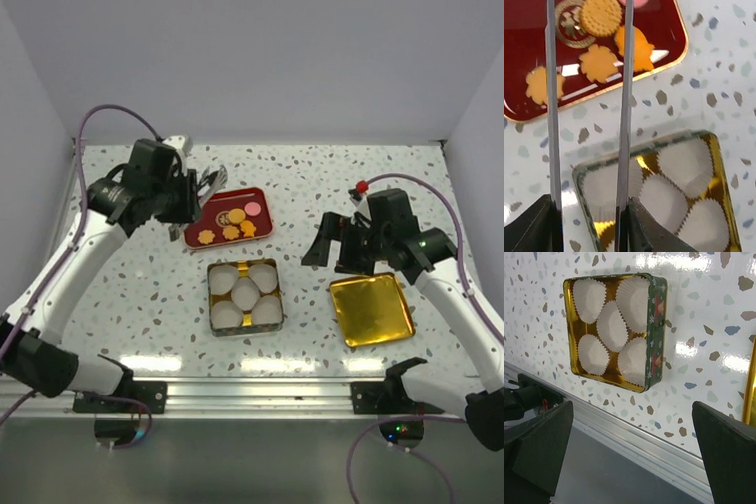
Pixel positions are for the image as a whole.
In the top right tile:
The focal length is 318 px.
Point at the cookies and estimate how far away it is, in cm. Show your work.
Location: (601, 13)
Opposite edges: (582, 5), (619, 24)
Size in the image = sqrt((619 - 582)^2 + (24 - 5)^2) = 42 px
True size ≈ 4.7 cm
Distance from the camera = focal length * true size / size in the image = 318 * 4.7 / 42 = 35.6 cm
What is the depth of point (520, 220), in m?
0.107
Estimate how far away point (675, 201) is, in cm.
39.1
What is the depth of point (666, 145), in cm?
35.6
